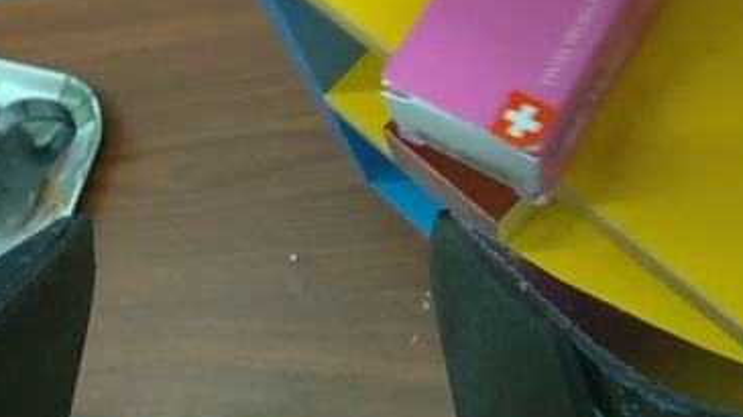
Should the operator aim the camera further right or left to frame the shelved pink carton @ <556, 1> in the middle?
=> right
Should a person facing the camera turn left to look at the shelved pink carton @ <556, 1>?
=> yes
